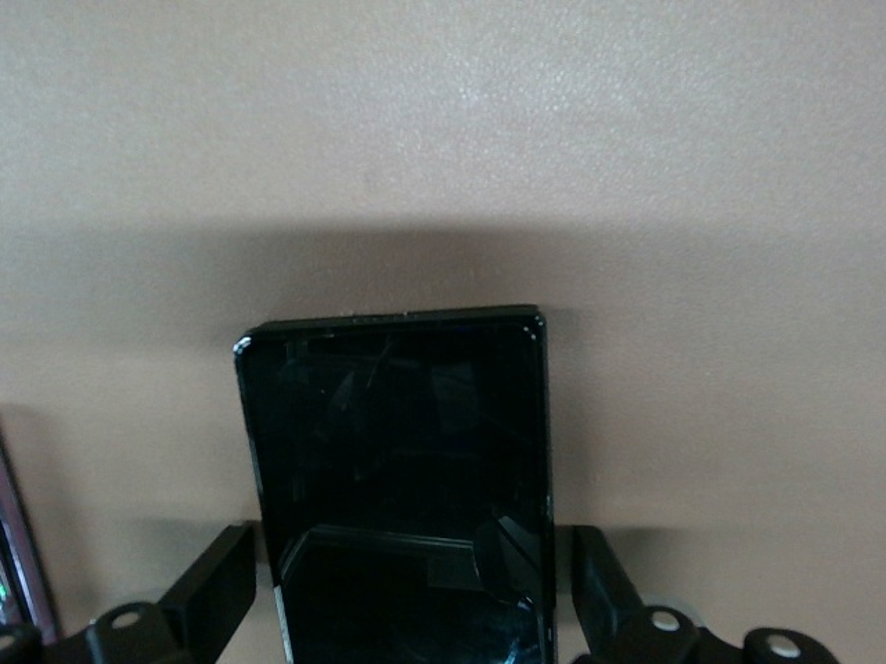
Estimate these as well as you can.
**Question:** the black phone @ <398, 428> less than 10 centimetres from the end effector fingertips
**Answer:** Yes

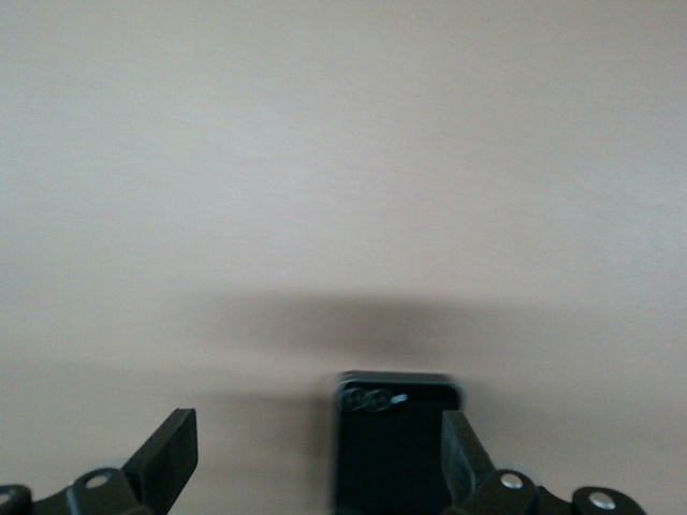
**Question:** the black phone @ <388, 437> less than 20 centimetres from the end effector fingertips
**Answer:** Yes

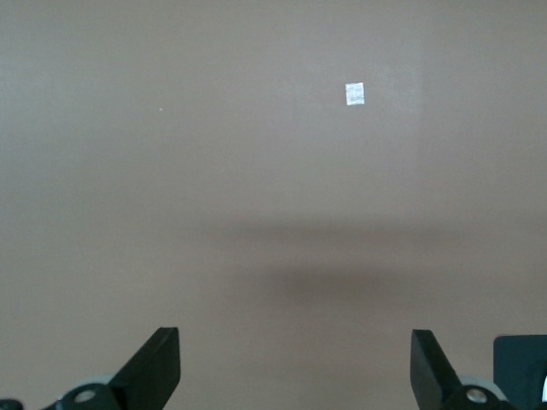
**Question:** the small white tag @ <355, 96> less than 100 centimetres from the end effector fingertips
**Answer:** Yes

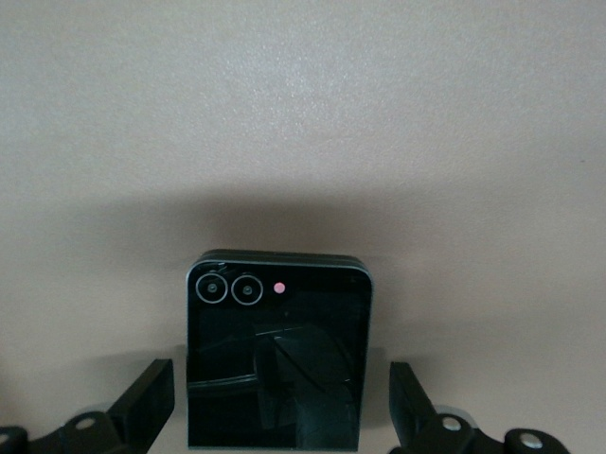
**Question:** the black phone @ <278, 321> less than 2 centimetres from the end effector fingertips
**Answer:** No

